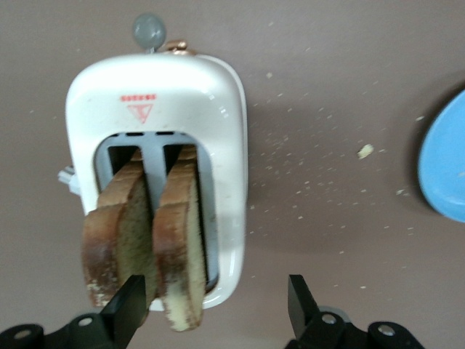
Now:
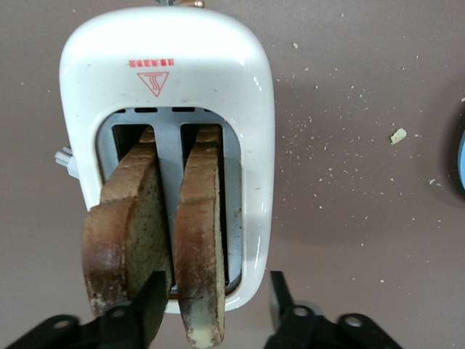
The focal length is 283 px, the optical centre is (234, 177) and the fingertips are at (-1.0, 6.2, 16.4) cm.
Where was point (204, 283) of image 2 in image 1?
[177, 269]
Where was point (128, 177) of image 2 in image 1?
[120, 188]
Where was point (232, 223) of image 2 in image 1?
[209, 228]
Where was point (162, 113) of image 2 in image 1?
[147, 137]
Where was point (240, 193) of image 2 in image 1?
[213, 201]
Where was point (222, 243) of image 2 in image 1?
[202, 246]
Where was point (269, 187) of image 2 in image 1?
[238, 196]
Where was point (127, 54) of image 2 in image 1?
[119, 91]
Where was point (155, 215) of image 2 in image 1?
[143, 221]
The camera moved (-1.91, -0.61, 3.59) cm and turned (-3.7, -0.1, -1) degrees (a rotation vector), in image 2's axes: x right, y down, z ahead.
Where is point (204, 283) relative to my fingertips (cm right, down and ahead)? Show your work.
Same point in image 1: (177, 269)
Lens distortion: small
Without the rotation = (177, 269) rotated by (3.7, 0.1, 1) degrees = (177, 248)
Parallax in y = 248 - 283 = -35 px
Pixels from centre = 248 - 177 = 71 px
Depth = (focal length * move down - pixels from centre * move ahead) / parallax = (283 * (-0.61) - 71 * 3.59) / (-35) = (-172.63 - 254.89) / (-35) = -427.52 / (-35) = 12.2 cm
Right of the camera = (x - centre x) * depth / focal length = (204 - 234) * 12.2 / 283 = -1.3 cm
Down from the camera = (y - centre y) * depth / focal length = (283 - 177) * 12.2 / 283 = 4.6 cm
Offset = (right, down, depth) - fingertips = (-1.3, 4.6, 12.2) - (-1.0, 6.2, 16.4) = (-0.3, -1.6, -4.2) cm
Is that point where the fingertips would close? no
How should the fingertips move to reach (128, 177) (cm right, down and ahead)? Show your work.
Same point in image 1: (120, 188)
Lens distortion: small
Without the rotation = (120, 188) rotated by (3.7, 0.1, 1) degrees = (121, 168)
Parallax in y = 168 - 177 = -9 px, too small to triangulate
Depth: about 15.5 cm
Right of the camera = (x - centre x) * depth / focal length = (128 - 234) * 15.5 / 283 = -5.8 cm
Down from the camera = (y - centre y) * depth / focal length = (177 - 177) * 15.5 / 283 = 0.0 cm
Offset = (right, down, depth) - fingertips = (-5.8, 0.0, 15.5) - (-1.0, 6.2, 16.4) = (-4.8, -6.2, -0.9) cm
Is that point where the fingertips would close? no
